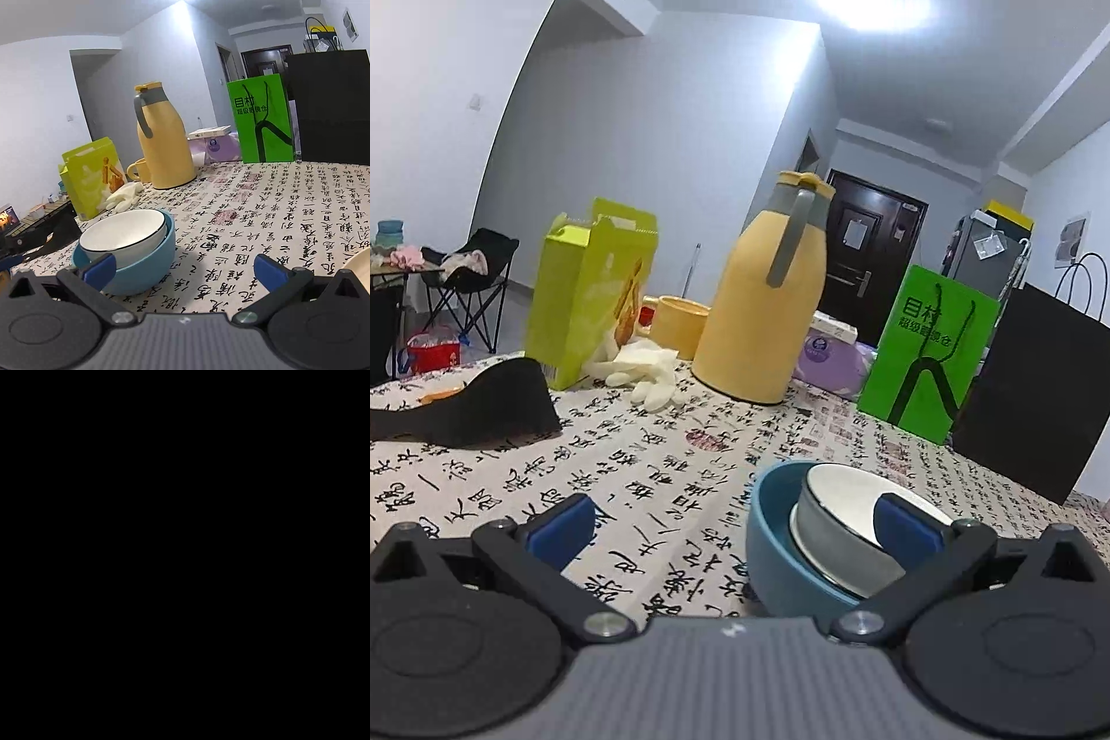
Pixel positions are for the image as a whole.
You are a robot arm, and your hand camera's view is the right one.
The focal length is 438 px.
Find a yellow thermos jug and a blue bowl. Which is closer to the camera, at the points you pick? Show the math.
Yellow thermos jug: pixel (767, 299), depth ≈ 56.0 cm
Blue bowl: pixel (773, 545), depth ≈ 20.8 cm
Comparison: 20.8 < 56.0
Closer: blue bowl
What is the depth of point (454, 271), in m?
1.847
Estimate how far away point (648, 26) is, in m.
2.686
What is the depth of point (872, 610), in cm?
6.4
